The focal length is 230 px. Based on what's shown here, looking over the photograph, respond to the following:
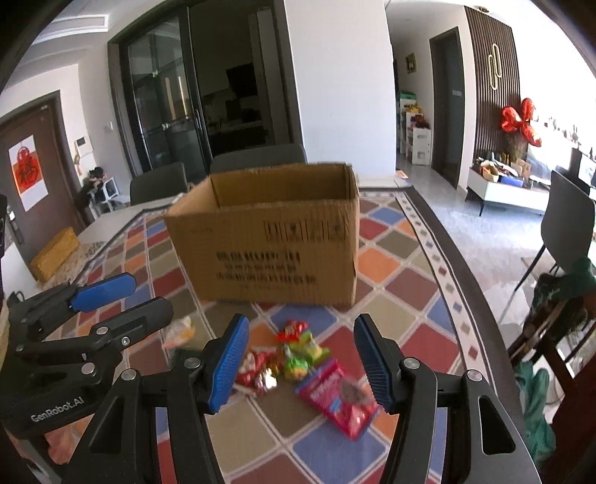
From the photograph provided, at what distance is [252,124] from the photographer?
9.700 ft

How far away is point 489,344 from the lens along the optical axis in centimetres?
20.6

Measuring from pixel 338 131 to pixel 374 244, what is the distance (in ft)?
3.747

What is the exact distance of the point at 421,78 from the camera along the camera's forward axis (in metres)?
2.398

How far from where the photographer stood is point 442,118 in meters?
2.408

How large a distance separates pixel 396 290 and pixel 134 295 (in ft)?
1.539

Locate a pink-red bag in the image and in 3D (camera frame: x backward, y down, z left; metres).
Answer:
(339,398), at (-0.190, 0.138, -0.036)

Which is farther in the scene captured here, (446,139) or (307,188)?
(446,139)

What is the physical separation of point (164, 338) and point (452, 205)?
8.335ft

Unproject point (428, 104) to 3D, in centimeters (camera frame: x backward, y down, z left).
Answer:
(-251.7, -229.6, -191.7)

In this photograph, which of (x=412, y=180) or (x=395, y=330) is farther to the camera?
(x=412, y=180)

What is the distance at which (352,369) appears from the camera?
22.8 cm

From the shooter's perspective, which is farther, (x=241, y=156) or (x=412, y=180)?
(x=412, y=180)

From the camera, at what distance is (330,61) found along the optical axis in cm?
97.4

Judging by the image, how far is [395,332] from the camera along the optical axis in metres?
0.257

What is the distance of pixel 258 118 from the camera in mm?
2986

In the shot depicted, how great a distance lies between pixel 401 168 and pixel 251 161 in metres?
2.879

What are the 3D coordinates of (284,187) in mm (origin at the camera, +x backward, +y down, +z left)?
(-350, -109, 27)
